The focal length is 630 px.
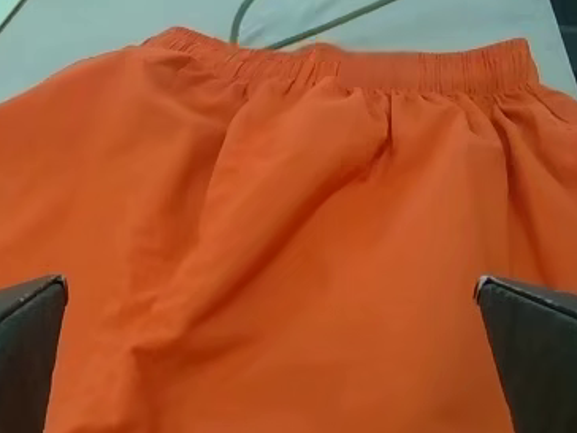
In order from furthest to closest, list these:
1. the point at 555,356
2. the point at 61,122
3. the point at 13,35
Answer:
the point at 13,35 → the point at 61,122 → the point at 555,356

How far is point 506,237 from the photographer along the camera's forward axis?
23.3 cm

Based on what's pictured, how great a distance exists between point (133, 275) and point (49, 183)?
0.221ft

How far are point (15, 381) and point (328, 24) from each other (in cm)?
34.4

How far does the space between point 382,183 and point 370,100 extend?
0.171 feet

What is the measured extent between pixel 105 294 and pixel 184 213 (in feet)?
0.15

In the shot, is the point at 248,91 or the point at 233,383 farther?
the point at 248,91

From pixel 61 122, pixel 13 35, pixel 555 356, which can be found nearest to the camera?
pixel 555 356

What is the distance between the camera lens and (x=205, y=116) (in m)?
0.29

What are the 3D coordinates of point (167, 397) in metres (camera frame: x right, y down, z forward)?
(-0.039, 0.058, 0.195)

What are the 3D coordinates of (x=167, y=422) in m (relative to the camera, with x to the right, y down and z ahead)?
(-0.038, 0.065, 0.190)

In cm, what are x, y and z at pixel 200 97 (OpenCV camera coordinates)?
(-4.2, -5.7, 30.0)

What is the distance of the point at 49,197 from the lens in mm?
262

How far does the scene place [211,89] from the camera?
30.6cm

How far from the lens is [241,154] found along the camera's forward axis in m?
0.27

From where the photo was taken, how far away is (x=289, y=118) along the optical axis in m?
0.28

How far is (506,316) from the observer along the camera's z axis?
10.0cm

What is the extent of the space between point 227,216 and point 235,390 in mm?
74

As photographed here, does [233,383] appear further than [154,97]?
No

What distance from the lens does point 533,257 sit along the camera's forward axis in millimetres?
230

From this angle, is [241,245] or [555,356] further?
[241,245]

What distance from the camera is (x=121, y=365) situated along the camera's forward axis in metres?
0.20

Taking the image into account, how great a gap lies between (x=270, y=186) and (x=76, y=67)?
127mm
